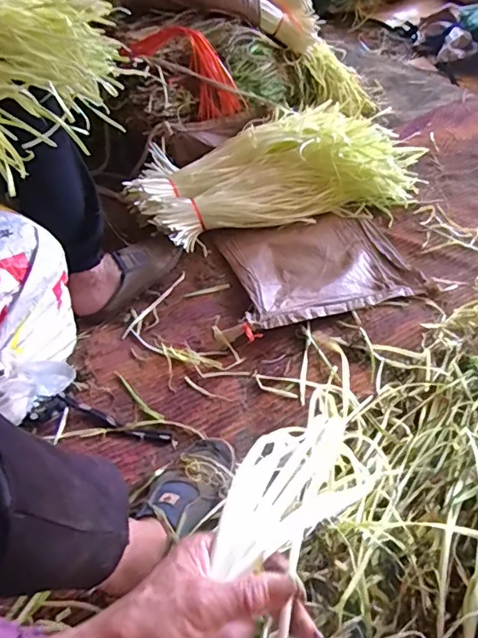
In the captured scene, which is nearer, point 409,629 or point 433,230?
point 409,629

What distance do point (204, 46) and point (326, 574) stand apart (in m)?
1.08

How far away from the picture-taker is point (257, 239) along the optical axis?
106.4cm

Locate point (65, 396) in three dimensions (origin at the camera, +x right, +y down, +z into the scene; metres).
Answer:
(-0.262, 0.114, 0.815)

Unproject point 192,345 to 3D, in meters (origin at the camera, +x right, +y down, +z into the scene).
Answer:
(-0.080, 0.044, 0.905)

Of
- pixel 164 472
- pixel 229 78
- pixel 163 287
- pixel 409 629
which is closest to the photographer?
pixel 409 629

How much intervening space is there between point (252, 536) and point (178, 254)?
2.449ft

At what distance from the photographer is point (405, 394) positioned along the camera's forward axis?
2.563 ft

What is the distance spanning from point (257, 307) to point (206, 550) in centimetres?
60.5

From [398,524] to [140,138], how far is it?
3.160ft

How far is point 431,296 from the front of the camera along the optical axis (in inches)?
36.64

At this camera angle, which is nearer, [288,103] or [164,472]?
[164,472]

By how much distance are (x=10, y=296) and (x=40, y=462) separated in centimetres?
37.3

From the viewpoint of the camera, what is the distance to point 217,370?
86.0 centimetres

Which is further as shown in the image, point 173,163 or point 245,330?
point 173,163

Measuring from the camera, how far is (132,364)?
0.88m

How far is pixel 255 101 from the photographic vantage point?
1.20 meters

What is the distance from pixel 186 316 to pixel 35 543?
56.2 cm

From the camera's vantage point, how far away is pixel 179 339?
35.92 inches

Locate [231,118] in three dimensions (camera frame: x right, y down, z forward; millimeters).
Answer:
(-19, -487, 1197)

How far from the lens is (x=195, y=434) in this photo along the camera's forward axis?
778mm

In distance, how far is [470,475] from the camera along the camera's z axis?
607mm

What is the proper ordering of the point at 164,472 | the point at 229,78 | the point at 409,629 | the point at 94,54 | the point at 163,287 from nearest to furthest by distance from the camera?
the point at 409,629 < the point at 164,472 < the point at 94,54 < the point at 163,287 < the point at 229,78
